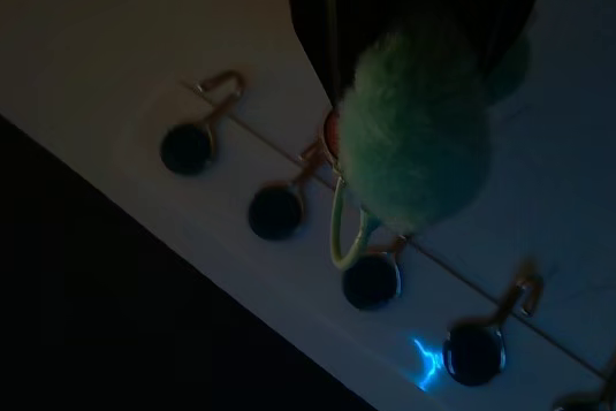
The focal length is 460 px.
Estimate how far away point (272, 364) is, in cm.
21.0
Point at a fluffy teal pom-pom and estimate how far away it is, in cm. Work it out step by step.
Location: (413, 139)
Endpoints: (399, 26), (424, 227)
Span in the image = sqrt((424 - 399)^2 + (227 - 26)^2) = 203 px
Actual span ≈ 3.1 cm
Distance = focal length * actual span / span in the image = 460 * 3.1 / 203 = 7.0 cm
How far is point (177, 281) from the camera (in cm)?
21.9
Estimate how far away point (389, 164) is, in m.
0.070
